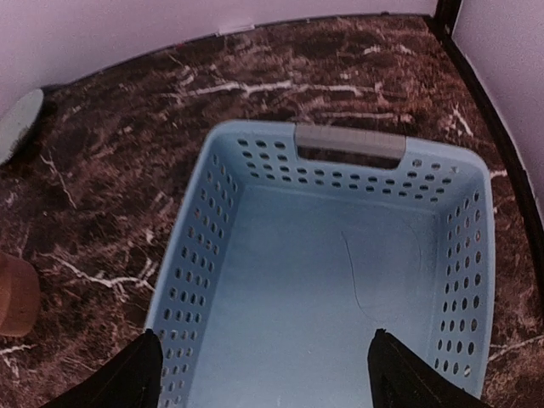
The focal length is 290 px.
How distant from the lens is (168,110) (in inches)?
13.89

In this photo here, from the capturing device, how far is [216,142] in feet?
0.716

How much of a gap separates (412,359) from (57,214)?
0.413 m

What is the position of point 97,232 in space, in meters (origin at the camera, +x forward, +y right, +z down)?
(0.300, -0.194, 0.032)

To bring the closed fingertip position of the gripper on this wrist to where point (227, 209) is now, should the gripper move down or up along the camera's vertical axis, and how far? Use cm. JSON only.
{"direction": "up", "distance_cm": 4.8}

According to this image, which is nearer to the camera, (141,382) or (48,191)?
(141,382)

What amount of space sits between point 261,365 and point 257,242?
10.8 cm

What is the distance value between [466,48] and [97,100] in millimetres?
621

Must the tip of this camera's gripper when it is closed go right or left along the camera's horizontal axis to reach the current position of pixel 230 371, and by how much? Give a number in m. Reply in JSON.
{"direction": "left", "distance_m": 0.029}

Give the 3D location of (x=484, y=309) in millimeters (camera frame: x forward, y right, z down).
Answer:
(136, 136, 65)

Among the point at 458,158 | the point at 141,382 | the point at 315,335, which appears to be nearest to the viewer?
the point at 141,382

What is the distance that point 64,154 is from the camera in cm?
36.8

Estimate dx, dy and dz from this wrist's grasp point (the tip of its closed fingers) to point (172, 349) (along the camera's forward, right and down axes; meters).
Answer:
(0.097, -0.068, 0.056)

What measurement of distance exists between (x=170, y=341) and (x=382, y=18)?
1.629 feet

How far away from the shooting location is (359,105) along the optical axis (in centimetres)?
30.2

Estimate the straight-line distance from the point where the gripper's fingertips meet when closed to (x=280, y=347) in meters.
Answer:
0.144

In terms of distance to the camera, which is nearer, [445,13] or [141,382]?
[141,382]

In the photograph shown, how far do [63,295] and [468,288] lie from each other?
0.400 metres

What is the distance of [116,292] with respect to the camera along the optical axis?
267 mm

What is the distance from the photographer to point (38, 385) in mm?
235

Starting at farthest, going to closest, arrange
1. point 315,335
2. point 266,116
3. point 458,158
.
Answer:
point 266,116 → point 315,335 → point 458,158

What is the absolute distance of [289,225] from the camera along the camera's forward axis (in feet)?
0.858

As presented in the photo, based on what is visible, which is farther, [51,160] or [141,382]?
[51,160]

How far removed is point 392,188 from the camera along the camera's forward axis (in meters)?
0.225

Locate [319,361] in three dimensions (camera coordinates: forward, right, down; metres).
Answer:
(0.210, 0.045, 0.128)

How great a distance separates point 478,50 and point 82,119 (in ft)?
2.110

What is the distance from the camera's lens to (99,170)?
33.8 centimetres
